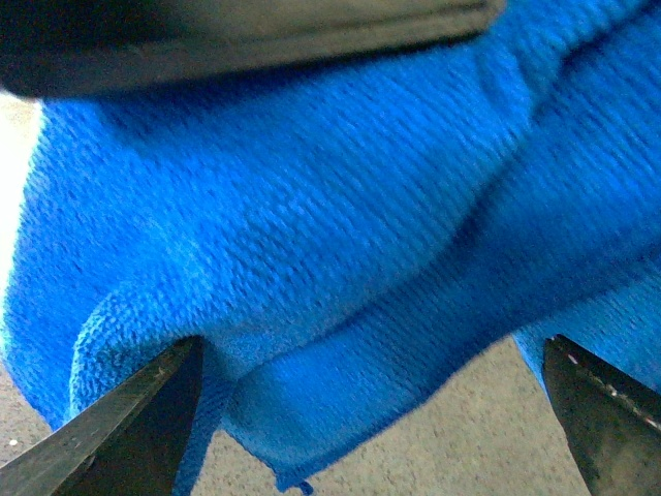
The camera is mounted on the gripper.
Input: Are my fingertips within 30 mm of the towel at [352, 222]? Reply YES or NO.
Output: NO.
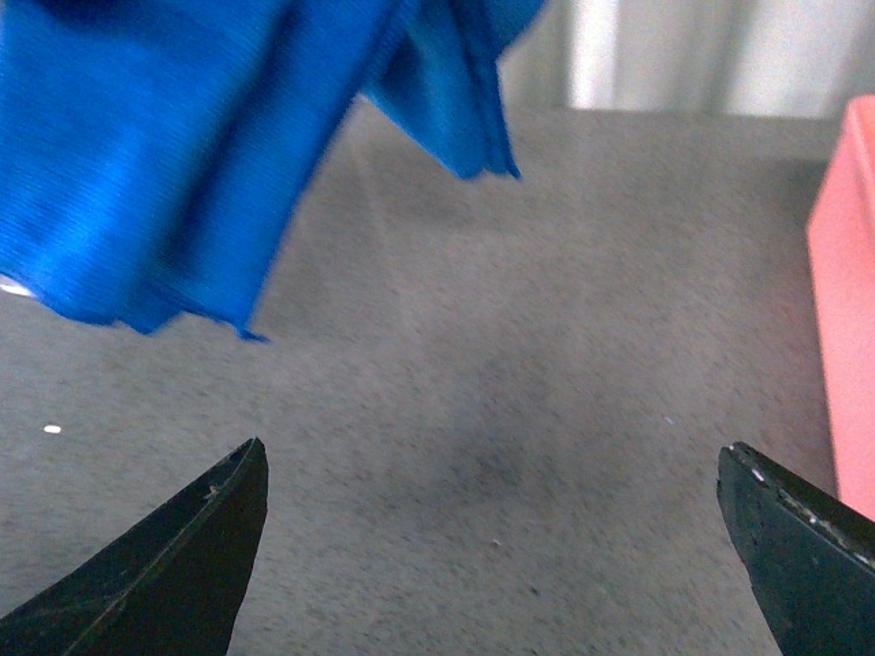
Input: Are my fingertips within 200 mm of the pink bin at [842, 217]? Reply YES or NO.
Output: NO.
